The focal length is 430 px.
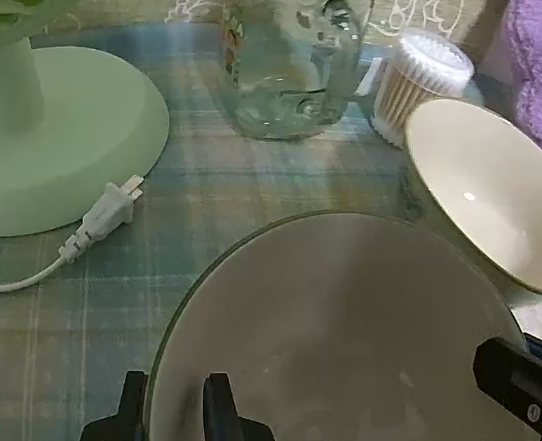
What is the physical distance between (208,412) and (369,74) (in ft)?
0.876

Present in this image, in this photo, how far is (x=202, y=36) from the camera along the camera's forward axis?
332mm

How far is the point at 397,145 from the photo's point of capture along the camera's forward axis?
302mm

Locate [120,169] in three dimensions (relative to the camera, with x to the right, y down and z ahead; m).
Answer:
(-0.079, -0.028, 0.221)

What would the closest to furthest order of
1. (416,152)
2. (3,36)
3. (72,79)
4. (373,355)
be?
(3,36)
(373,355)
(416,152)
(72,79)

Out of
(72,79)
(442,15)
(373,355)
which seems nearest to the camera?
(373,355)

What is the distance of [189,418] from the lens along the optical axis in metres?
0.100

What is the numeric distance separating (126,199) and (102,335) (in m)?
0.066

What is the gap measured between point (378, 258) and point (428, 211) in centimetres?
4.9

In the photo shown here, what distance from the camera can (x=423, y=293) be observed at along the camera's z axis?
5.67 inches

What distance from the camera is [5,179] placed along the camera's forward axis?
196mm

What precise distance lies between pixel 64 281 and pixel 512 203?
0.257m

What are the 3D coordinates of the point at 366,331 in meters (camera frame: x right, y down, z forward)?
(0.036, 0.039, 0.152)

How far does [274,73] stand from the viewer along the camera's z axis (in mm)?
233

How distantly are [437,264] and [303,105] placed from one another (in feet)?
0.469

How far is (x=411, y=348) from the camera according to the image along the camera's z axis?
0.149 meters

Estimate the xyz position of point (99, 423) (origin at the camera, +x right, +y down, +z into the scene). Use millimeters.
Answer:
(-37, 45, 83)

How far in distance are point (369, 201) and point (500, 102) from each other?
252 mm

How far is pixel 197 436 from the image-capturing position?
9.9 centimetres

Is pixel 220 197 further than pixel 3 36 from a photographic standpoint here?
Yes

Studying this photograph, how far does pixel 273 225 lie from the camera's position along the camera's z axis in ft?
0.427

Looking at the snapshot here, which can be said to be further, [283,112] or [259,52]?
[283,112]

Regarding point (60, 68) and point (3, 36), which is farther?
point (60, 68)
